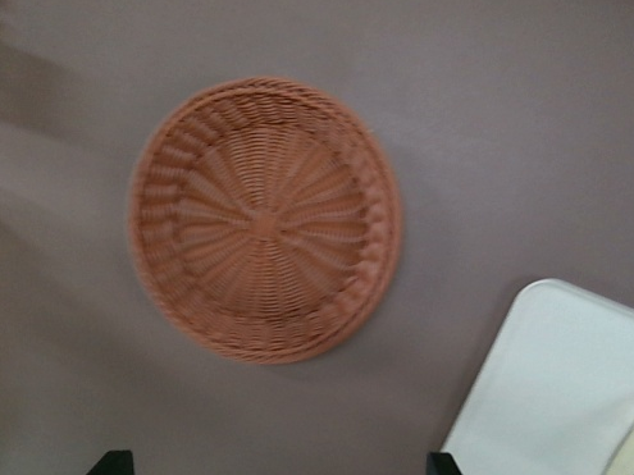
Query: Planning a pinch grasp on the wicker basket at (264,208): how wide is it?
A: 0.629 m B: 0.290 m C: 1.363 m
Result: B
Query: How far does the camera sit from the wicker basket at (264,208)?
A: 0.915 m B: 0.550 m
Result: B
